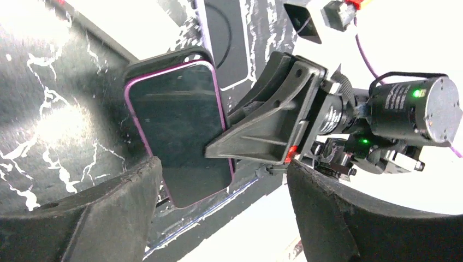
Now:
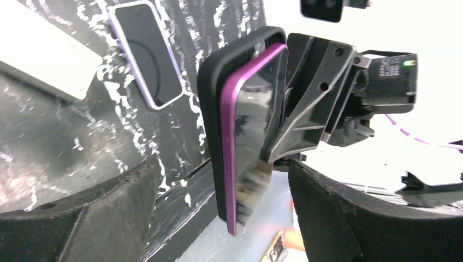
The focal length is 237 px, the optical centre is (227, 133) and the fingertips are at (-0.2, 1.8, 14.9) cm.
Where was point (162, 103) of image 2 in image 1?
[224, 85]
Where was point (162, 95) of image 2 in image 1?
[224, 77]
